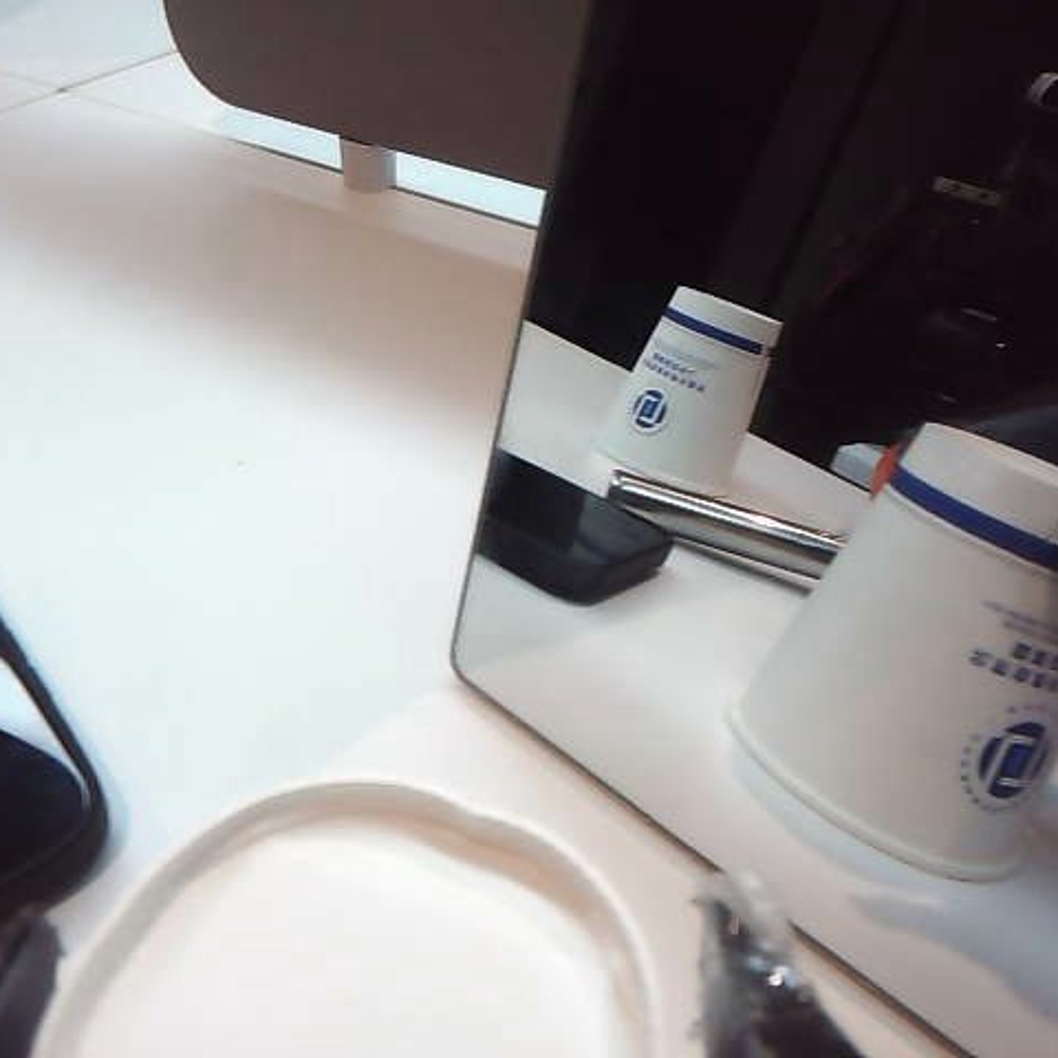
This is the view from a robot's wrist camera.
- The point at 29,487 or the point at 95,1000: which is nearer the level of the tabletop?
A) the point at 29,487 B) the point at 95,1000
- A) the point at 29,487
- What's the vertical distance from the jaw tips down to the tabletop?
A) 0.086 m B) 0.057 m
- A) 0.086 m
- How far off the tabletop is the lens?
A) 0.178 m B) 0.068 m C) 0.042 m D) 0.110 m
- A) 0.178 m
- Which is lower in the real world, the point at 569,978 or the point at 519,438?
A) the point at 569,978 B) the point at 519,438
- B) the point at 519,438
